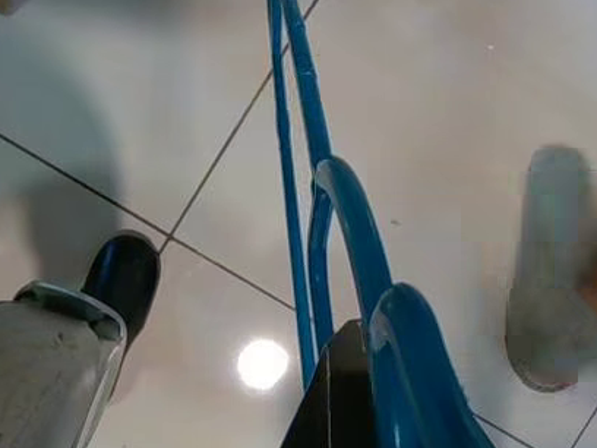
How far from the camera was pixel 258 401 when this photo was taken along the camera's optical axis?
67.5 centimetres

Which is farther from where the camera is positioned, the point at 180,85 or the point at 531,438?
the point at 531,438

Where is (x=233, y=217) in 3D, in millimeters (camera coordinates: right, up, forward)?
(-71, 7, 652)

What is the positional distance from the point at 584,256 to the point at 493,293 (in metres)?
0.126

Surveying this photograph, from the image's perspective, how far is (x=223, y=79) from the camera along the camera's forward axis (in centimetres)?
63.5

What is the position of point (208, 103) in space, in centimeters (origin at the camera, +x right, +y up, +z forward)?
(-9.5, 12.7, 63.5)

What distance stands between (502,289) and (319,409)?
2.246 ft

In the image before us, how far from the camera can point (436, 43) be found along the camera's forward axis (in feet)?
2.196

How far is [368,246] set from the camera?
3.45 inches

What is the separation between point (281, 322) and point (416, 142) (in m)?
0.256

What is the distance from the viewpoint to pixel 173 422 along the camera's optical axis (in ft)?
2.169

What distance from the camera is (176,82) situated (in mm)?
628

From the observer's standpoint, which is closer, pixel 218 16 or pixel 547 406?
pixel 218 16

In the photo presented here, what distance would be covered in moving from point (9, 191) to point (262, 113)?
272 millimetres

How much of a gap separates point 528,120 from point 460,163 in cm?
9.9

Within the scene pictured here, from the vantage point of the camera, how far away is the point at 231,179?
64.7 cm

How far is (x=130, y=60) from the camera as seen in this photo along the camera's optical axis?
0.618 metres

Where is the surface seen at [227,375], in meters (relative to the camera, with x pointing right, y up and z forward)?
(-0.081, -0.172, 0.667)

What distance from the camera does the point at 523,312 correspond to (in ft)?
2.350
